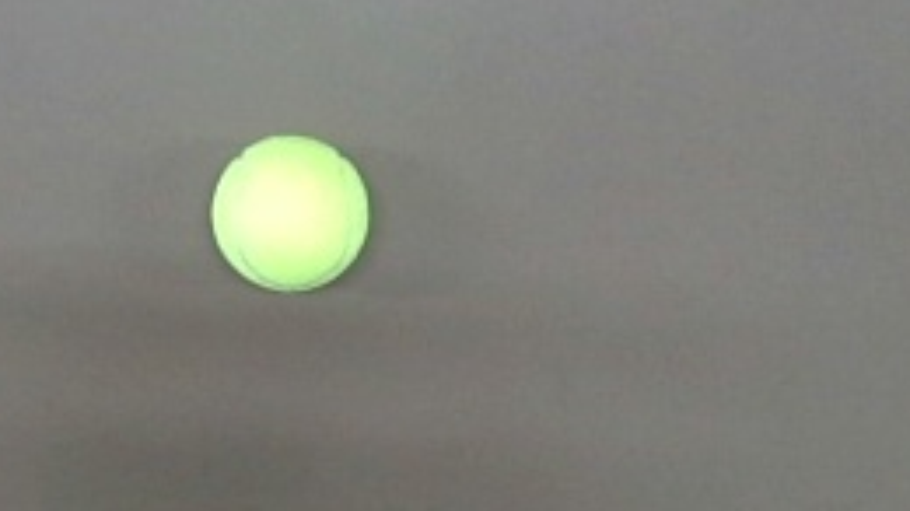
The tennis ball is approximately 6.6 cm in width.
